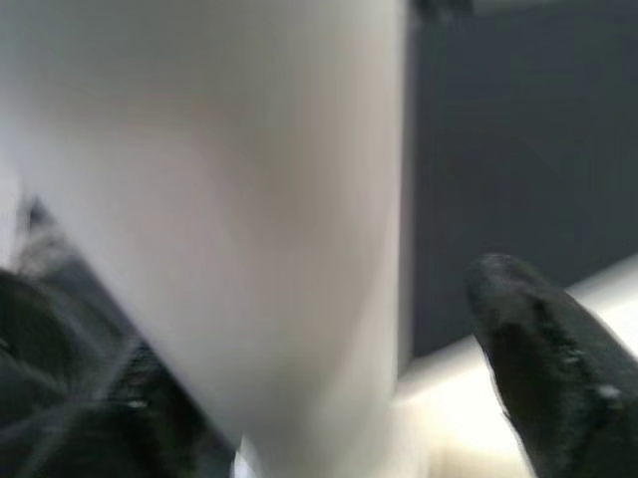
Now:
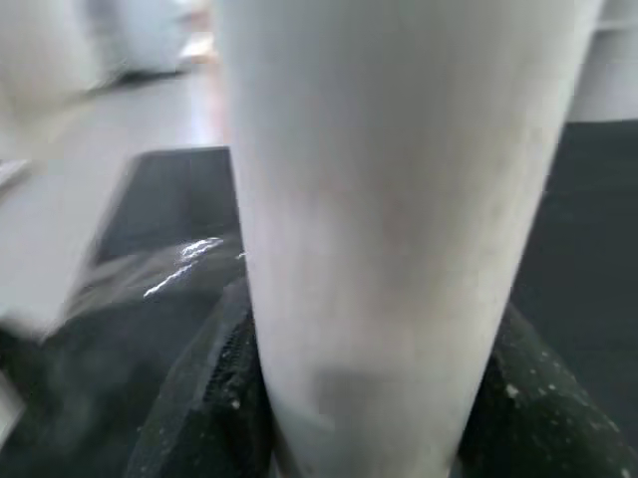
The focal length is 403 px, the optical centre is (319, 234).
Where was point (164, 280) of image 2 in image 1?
hidden
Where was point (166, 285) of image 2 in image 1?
hidden
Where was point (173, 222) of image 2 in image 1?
hidden
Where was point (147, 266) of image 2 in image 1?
hidden
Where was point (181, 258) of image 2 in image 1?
hidden
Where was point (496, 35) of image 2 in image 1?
out of view
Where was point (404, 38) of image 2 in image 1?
out of view
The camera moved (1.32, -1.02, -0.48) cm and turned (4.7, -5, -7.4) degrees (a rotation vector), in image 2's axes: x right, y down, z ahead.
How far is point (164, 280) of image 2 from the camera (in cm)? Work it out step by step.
Same point in image 1: hidden, so can't triangulate
Depth ≈ 22.7 cm
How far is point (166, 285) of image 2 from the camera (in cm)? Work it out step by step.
Same point in image 1: hidden, so can't triangulate
Depth ≈ 22.4 cm
